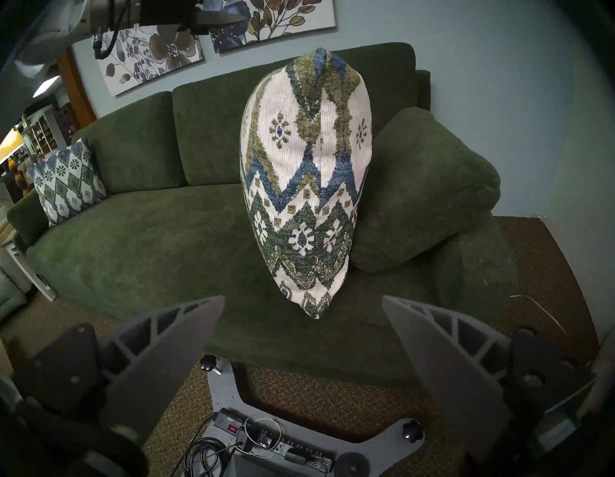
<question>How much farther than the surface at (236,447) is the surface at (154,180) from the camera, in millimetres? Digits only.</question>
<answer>549</answer>
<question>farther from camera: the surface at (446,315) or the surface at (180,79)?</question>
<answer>surface at (180,79)</answer>
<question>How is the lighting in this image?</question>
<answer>Dim indoor lighting, darker near the edges</answer>
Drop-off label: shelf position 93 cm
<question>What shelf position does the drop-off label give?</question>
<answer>The label gives a shelf position of 93 cm.</answer>
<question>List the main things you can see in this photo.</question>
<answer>Sofa, patterned pillows, floral wall art, gripper jaws, wheeled base, cables</answer>
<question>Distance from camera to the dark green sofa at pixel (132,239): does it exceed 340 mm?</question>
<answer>Yes</answer>
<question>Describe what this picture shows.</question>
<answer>A patterned throw pillow is in front of a dark green sofa, with dark gripper jaws and part of a wheeled base in the foreground.</answer>
